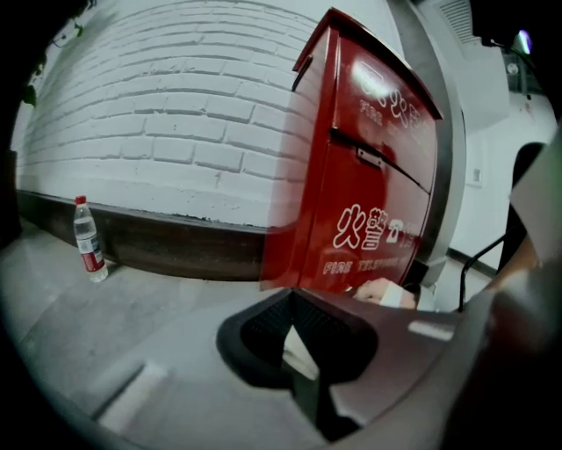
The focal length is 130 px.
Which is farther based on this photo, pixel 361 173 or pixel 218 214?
pixel 218 214

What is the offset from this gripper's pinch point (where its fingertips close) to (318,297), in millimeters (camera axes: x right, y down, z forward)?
(16, 1, -21)

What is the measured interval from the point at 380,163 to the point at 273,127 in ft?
0.929

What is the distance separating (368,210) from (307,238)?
0.090 meters

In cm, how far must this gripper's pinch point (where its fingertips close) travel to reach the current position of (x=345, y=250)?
9.0

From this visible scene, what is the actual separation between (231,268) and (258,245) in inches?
4.00

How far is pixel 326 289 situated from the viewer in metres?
0.174

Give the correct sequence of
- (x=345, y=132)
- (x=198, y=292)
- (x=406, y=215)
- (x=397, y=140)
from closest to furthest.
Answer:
(x=345, y=132)
(x=397, y=140)
(x=406, y=215)
(x=198, y=292)

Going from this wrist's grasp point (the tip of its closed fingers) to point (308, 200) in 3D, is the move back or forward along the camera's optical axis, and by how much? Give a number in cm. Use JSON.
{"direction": "forward", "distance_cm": 2.4}

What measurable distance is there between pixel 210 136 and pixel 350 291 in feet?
1.470

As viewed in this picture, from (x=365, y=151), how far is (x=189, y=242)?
0.391 metres

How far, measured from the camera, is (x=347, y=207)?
0.481ft

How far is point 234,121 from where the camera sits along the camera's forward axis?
274 mm

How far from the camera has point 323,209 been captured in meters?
0.140

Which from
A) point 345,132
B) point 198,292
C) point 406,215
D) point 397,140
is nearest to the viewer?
point 345,132

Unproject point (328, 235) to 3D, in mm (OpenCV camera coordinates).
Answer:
(50, 14, 150)

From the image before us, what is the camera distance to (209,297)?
11.12 inches

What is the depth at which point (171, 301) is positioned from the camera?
227 millimetres

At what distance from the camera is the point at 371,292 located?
134 millimetres

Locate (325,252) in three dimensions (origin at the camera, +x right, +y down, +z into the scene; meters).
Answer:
(0.048, 0.036, 0.156)

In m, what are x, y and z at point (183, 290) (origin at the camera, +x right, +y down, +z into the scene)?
(-0.267, 0.175, 0.272)

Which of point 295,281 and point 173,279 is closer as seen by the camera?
point 295,281

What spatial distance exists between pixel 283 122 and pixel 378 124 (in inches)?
10.37

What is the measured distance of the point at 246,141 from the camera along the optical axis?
0.974 feet

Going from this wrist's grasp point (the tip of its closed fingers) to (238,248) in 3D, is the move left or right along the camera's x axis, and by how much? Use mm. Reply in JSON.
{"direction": "left", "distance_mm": 129}

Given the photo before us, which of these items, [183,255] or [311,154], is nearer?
[311,154]

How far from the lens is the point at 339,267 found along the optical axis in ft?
0.554
